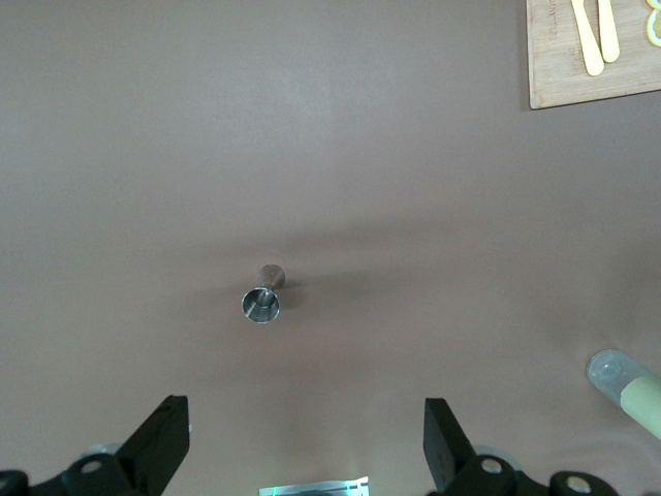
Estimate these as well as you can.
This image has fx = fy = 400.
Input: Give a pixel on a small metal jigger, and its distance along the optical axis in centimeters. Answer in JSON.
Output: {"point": [261, 302], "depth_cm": 52.0}
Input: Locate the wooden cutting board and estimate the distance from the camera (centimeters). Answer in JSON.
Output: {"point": [558, 72], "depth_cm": 53.8}
